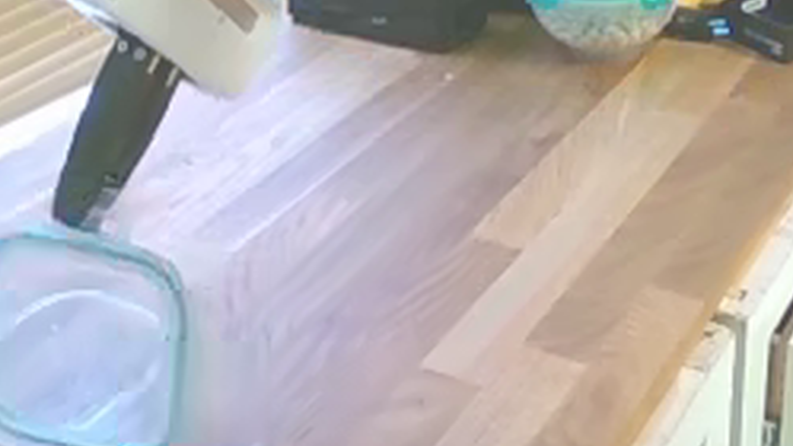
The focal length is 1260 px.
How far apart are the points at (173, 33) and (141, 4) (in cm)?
4.3
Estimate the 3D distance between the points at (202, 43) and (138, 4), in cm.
8.1
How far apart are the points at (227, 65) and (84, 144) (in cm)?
10.4
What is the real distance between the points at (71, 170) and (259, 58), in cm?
14.7
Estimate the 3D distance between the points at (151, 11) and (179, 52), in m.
0.051
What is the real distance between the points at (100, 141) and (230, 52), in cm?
10.3
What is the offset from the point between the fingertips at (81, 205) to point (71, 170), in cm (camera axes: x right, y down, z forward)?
-0.3, -1.9, -0.6
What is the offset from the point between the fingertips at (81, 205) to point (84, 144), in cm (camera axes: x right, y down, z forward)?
0.4, -3.3, -0.6
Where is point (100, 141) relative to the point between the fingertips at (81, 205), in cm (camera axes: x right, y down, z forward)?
1.3, -3.5, -0.8
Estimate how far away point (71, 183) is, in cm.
67.4
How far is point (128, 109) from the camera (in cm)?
67.1
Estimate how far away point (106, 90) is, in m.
0.674
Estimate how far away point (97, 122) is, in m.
0.674
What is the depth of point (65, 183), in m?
0.675
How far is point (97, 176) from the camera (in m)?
0.671
